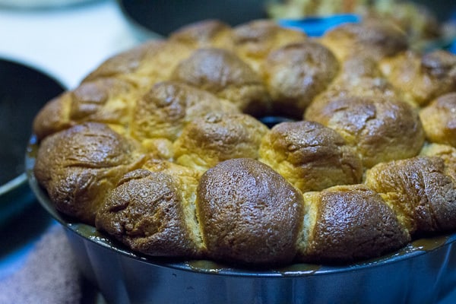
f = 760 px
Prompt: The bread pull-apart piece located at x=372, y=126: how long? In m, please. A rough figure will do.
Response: Somewhere around 0.06 m.

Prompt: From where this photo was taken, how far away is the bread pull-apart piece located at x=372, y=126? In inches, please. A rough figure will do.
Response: It's 16 in away.

